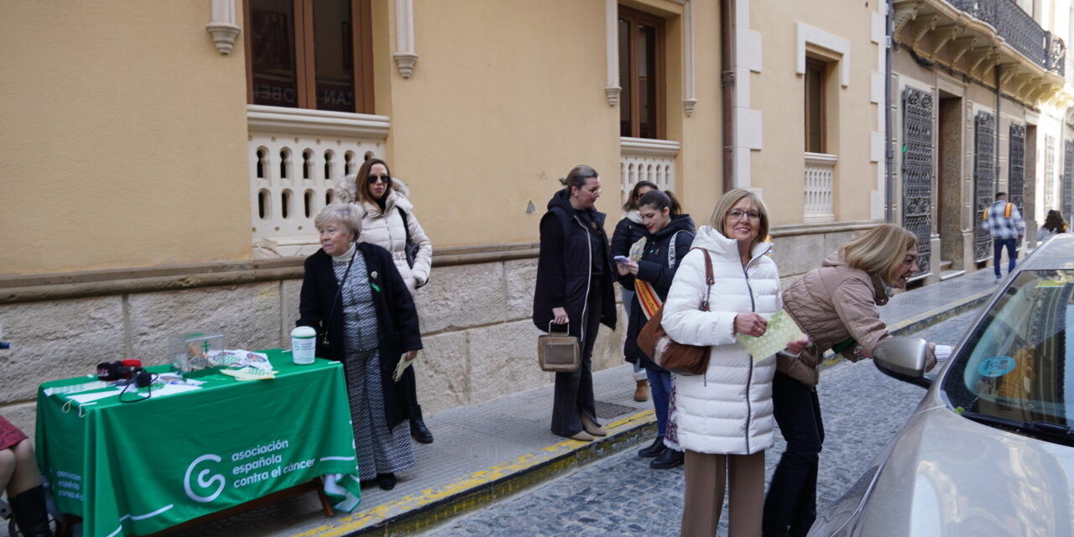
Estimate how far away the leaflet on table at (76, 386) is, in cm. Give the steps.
Opposite edges: (44, 393), (107, 382)
Real span ≈ 28.4 cm
Span in pixels = sqrt((107 - 44)^2 + (393 - 382)^2) = 64 px
Focal length ≈ 840 px
Distance = focal length * real span / span in pixels = 840 * 28.4 / 64 = 372.8 cm
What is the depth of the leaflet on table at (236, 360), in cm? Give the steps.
Opposite edges: (207, 357), (270, 362)
Real span ≈ 31.5 cm
Span in pixels = sqrt((270 - 207)^2 + (362 - 357)^2) = 63 px
Distance = focal length * real span / span in pixels = 840 * 31.5 / 63 = 420.0 cm
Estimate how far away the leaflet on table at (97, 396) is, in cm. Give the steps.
Opposite edges: (67, 398), (121, 391)
Real span ≈ 23.2 cm
Span in pixels = sqrt((121 - 67)^2 + (398 - 391)^2) = 54 px
Distance = focal length * real span / span in pixels = 840 * 23.2 / 54 = 360.9 cm
